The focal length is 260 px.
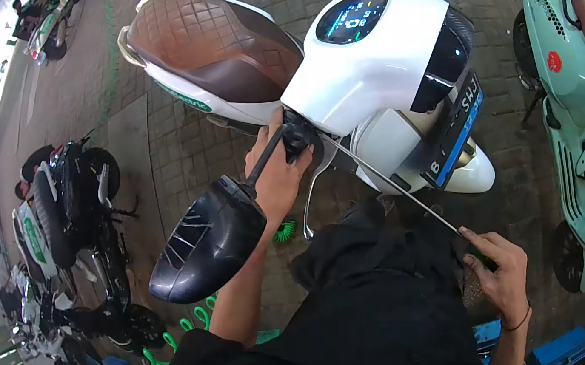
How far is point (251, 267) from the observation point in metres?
0.34

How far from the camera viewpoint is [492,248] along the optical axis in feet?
0.91

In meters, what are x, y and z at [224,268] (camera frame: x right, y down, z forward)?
(-0.058, 0.069, 0.202)

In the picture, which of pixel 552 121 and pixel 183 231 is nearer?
pixel 183 231

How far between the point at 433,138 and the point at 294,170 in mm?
320

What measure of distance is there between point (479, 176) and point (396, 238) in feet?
1.86

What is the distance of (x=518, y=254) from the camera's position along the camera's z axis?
260mm

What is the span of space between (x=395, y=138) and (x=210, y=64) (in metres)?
0.63

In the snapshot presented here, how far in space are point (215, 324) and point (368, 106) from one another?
1.283ft

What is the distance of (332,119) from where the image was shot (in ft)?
1.16

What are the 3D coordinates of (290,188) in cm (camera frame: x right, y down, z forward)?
(-0.3, 0.8, 35.6)

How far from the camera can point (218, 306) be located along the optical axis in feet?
1.16

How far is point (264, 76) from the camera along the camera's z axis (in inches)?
29.92

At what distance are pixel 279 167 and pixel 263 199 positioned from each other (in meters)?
0.05

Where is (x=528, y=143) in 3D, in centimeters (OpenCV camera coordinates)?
(126.5, -23.3, 99.4)

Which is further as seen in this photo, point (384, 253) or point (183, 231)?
point (384, 253)

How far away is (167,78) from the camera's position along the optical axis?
86.6 cm

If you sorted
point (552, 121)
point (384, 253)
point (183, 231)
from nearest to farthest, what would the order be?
point (183, 231) < point (384, 253) < point (552, 121)

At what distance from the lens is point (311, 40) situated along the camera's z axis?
0.38 metres

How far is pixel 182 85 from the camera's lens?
2.877 ft

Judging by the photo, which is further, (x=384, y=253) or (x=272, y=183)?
(x=384, y=253)

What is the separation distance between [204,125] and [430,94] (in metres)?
1.58

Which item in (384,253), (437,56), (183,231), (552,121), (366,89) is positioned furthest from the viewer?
(552,121)
